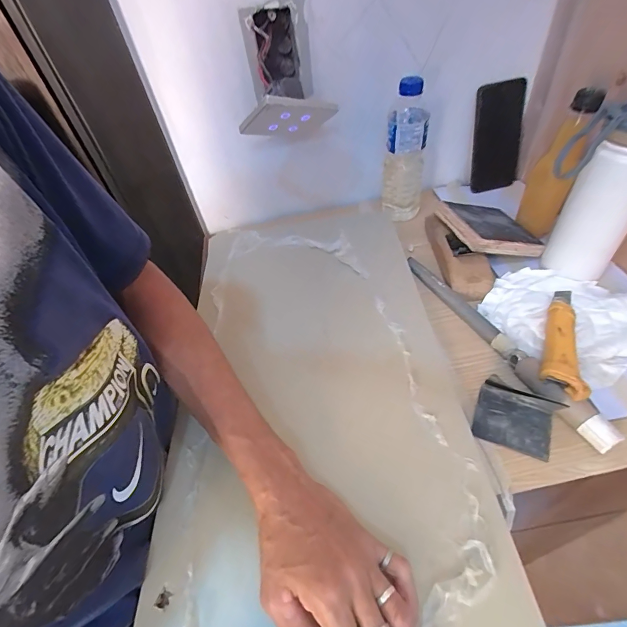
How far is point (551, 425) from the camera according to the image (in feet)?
1.21

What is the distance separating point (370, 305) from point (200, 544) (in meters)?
0.32

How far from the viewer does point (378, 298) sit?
0.48m

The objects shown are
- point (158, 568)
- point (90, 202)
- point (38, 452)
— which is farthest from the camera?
point (158, 568)

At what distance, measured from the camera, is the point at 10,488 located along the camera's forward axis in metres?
0.19

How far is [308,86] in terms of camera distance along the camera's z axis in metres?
0.54

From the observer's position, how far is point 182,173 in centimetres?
59.0

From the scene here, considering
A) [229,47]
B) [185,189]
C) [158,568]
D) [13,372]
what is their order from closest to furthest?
[13,372], [158,568], [229,47], [185,189]

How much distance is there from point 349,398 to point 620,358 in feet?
0.99

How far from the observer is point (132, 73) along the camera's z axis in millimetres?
483

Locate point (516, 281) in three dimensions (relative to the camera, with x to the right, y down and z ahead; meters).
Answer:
(0.281, -0.044, 0.504)

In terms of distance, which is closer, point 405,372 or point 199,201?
point 405,372

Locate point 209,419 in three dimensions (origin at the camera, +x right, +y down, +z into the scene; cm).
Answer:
(-9.2, 9.4, 32.2)

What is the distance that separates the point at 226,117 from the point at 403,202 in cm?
31.1

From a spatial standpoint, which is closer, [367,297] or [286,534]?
[286,534]

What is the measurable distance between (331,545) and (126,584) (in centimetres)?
16.4

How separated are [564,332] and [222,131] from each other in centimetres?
53.6

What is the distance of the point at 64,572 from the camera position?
0.24 meters

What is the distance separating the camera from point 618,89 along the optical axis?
519 millimetres

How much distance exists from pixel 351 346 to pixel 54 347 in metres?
0.31

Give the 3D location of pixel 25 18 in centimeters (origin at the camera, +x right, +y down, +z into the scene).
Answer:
(-33.1, -33.9, 41.8)

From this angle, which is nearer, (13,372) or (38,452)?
(13,372)

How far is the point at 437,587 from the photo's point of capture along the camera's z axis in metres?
0.27
